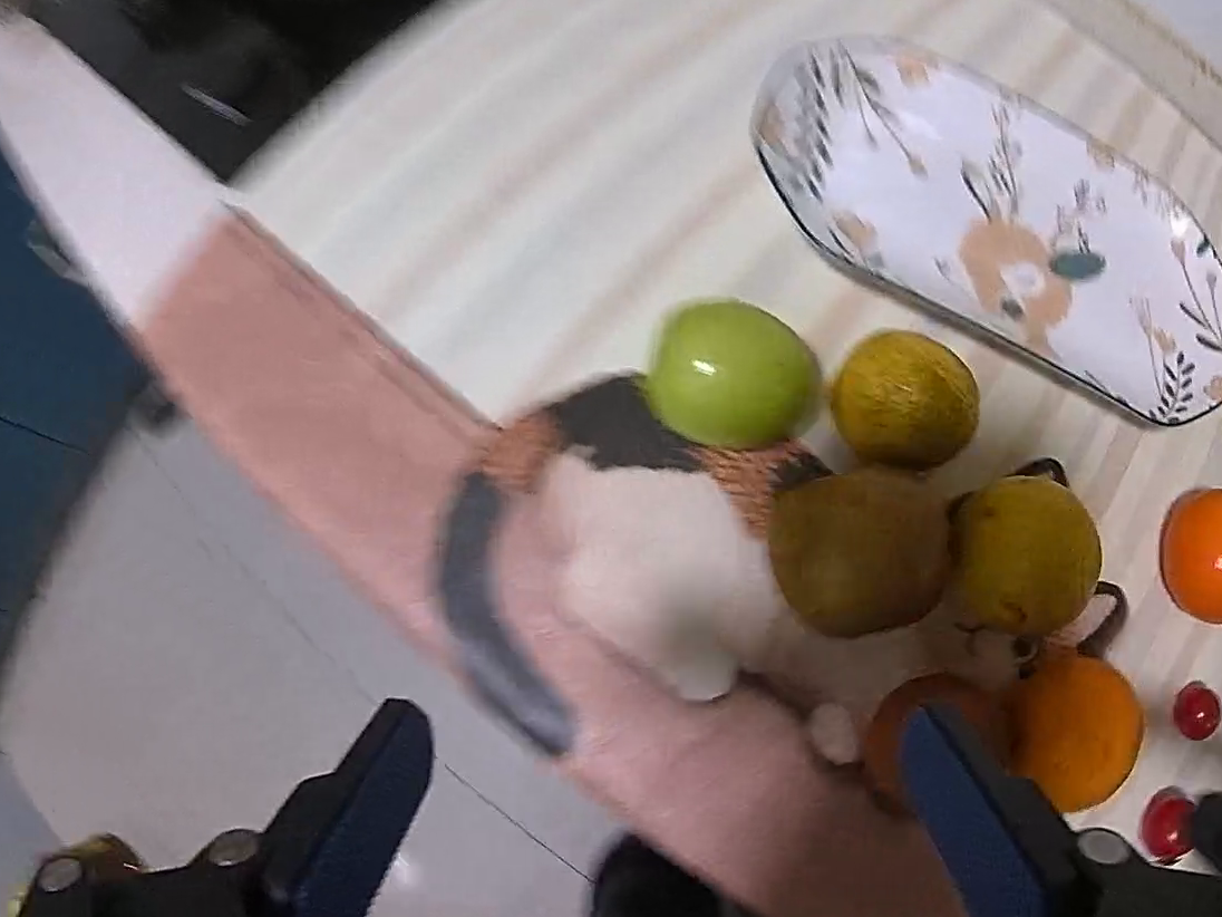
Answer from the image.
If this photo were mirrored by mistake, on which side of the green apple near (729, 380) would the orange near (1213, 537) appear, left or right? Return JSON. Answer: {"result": "left"}
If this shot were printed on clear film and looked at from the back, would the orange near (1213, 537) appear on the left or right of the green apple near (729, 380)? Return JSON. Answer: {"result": "left"}
